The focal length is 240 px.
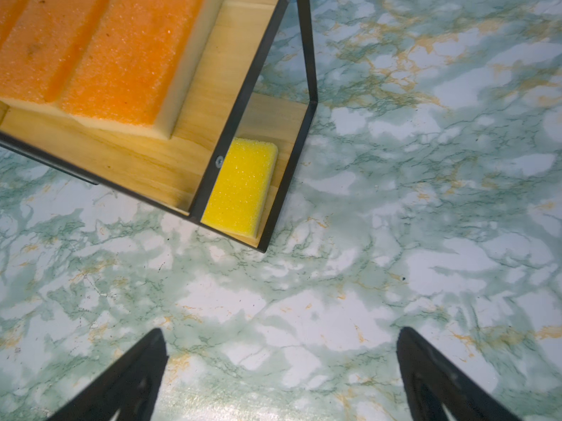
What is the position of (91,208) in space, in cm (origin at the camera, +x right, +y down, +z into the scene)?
(-29.3, -0.4, 36.7)

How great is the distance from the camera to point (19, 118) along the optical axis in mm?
181

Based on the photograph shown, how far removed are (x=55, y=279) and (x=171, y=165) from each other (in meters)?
0.351

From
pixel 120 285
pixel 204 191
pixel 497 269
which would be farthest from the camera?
pixel 120 285

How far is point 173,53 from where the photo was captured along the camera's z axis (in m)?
0.140

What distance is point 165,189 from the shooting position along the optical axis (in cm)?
14.1

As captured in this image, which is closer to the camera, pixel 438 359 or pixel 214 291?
pixel 438 359

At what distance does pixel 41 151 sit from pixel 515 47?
52.0cm

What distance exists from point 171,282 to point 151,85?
246 millimetres

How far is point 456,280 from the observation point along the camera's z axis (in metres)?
0.254

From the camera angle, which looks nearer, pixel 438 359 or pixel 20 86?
pixel 438 359

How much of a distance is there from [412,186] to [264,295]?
215 mm

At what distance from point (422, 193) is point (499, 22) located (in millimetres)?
260

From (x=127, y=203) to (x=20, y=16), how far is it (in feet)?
0.730

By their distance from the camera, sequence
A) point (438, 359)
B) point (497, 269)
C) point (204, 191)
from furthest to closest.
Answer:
point (497, 269) → point (204, 191) → point (438, 359)

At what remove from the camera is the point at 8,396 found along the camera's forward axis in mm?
316

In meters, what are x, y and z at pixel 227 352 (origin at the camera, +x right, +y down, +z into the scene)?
(-0.062, 0.154, 0.279)

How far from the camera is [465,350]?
23.8 centimetres

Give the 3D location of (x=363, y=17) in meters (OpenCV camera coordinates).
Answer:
(0.127, -0.281, 0.362)

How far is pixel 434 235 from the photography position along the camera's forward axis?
26.8cm

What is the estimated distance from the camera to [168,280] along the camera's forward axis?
0.314 meters

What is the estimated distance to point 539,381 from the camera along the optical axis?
0.222 meters
